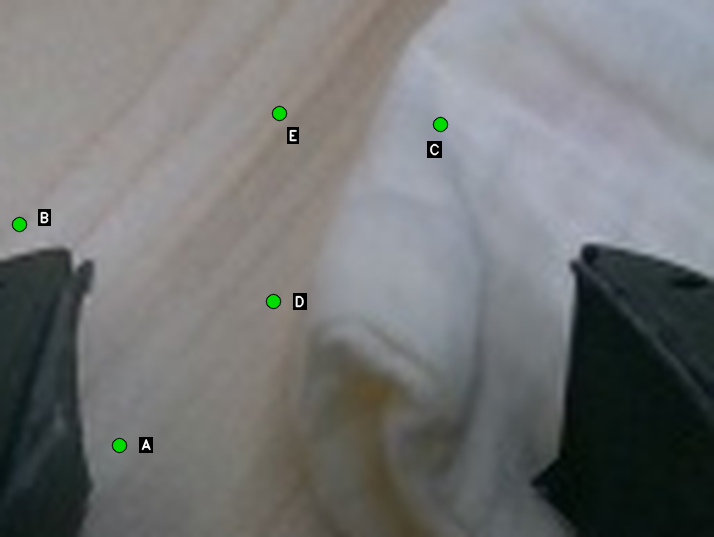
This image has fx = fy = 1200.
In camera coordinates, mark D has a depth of five inches.
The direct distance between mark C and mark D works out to one inch.
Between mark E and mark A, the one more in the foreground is mark A.
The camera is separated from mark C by four inches.
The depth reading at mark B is five inches.
